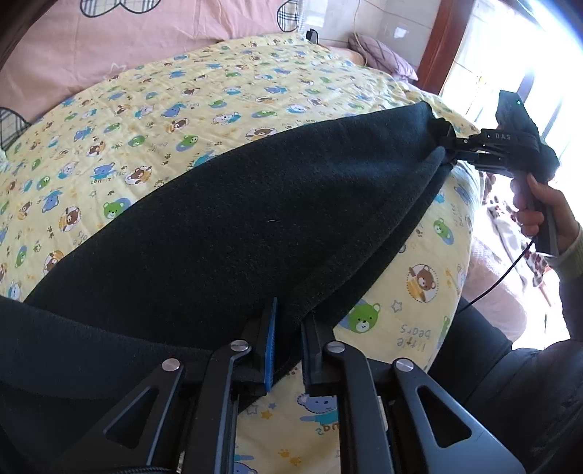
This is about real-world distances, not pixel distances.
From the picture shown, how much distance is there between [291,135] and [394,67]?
157.4 cm

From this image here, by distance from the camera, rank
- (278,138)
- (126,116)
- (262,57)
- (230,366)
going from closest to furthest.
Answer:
(230,366) → (278,138) → (126,116) → (262,57)

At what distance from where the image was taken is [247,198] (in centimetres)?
15.1

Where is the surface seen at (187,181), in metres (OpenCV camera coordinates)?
(-0.072, -0.047, 0.148)

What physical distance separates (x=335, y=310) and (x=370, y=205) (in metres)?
0.088

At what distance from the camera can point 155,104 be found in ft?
0.859

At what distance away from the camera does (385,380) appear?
0.063 meters

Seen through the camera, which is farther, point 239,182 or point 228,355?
point 239,182

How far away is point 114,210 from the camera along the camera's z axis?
0.174 metres

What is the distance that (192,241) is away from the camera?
0.440 ft

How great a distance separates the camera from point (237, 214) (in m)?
0.146

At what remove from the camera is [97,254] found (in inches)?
4.76

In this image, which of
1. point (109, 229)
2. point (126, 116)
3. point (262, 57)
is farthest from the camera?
point (262, 57)

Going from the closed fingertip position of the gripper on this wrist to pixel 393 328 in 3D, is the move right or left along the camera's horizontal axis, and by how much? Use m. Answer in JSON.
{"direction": "right", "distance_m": 0.079}

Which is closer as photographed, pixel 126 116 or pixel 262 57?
pixel 126 116

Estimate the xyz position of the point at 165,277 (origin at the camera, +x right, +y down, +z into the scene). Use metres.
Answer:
(-0.076, 0.020, 0.124)

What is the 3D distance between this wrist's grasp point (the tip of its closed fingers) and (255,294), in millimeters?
19

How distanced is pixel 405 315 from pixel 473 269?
1013 millimetres

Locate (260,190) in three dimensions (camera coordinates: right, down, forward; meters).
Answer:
(-0.019, -0.039, 0.155)

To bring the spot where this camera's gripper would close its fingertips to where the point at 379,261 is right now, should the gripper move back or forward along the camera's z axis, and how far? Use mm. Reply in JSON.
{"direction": "forward", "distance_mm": 28}

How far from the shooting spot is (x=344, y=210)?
0.164m

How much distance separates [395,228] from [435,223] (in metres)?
0.062

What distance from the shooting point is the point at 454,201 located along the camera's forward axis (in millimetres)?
210

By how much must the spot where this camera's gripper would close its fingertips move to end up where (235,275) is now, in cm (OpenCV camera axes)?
(-3.1, -1.6, 0.3)

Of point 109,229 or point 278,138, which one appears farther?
point 278,138

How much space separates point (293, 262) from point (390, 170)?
0.138m

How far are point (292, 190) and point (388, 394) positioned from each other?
13.9cm
